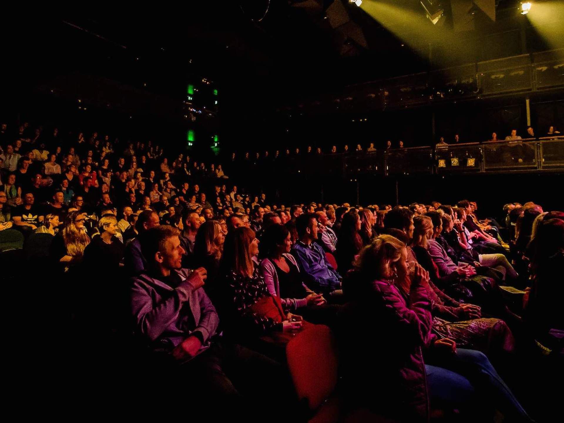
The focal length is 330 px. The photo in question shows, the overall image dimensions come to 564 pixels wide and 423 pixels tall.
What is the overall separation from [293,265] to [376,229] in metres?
3.18

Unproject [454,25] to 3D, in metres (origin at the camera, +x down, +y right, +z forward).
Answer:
(-4.56, 4.24, 8.12)

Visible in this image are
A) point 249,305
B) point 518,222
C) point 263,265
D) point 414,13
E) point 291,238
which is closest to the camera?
point 249,305

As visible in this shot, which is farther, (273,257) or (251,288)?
(273,257)

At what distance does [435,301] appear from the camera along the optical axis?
9.30 ft

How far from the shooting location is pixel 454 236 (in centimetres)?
511

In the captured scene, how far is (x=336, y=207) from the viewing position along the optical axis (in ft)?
37.0

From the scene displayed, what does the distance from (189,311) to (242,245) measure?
57 cm

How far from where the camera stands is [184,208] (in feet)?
24.5

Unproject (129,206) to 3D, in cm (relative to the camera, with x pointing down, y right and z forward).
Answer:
(-11, -355, 766)

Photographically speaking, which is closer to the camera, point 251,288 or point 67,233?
point 251,288

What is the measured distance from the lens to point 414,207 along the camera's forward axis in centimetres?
702

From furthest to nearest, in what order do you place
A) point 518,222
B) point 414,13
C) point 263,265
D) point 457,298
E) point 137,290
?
point 414,13, point 518,222, point 457,298, point 263,265, point 137,290

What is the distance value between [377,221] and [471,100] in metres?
8.89

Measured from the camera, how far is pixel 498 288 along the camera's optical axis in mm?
3555

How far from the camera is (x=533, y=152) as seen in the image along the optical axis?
10469mm

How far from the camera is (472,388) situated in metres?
1.93

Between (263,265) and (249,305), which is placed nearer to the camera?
(249,305)

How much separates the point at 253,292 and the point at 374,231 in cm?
350

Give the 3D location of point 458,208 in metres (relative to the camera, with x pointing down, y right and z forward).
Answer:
(-0.06, 3.82, 7.14)

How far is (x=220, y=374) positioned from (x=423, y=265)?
229 cm

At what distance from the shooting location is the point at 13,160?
822 cm

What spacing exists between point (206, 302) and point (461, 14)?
28.9 feet
